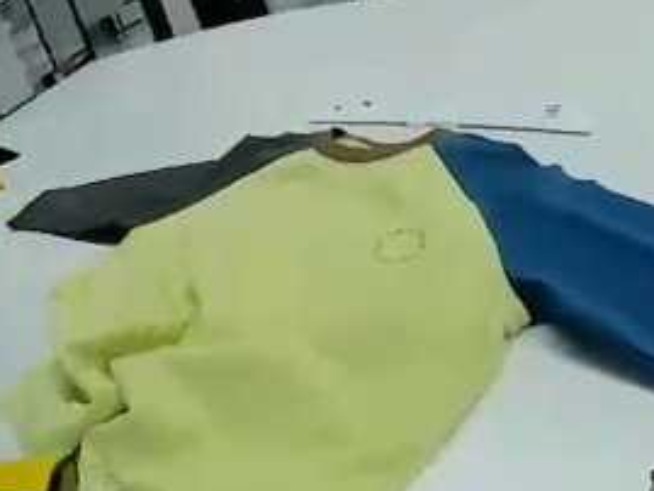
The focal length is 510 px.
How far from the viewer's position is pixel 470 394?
22.5 cm

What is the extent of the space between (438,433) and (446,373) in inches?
1.30

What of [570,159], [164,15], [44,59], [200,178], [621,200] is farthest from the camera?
[44,59]

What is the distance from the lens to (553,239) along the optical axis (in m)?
0.28

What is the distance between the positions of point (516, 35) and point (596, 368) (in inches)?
20.64

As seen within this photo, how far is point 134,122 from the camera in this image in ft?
2.55

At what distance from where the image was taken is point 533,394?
216mm

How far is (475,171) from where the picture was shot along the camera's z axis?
0.35 m

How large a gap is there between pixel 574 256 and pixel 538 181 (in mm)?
82

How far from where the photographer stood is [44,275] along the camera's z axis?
453 mm

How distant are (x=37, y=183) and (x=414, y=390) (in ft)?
2.29

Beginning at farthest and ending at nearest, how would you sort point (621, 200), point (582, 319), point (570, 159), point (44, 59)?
point (44, 59) > point (570, 159) > point (621, 200) > point (582, 319)

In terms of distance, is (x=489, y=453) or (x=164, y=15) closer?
(x=489, y=453)

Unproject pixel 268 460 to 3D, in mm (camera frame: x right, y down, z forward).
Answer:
(-28, 101, 224)

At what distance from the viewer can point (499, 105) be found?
1.481ft

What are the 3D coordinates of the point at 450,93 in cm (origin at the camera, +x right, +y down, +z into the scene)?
(12.7, -15.6, 49.9)

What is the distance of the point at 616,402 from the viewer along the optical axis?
19.5 cm

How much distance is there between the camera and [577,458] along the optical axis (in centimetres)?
18.2

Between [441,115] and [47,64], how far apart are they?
6.18 m

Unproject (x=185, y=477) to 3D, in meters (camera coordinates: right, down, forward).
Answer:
(-0.067, 0.109, 0.217)

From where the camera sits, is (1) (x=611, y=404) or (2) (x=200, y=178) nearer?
(1) (x=611, y=404)

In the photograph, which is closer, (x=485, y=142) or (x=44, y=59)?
(x=485, y=142)

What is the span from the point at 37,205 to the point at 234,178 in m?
0.34
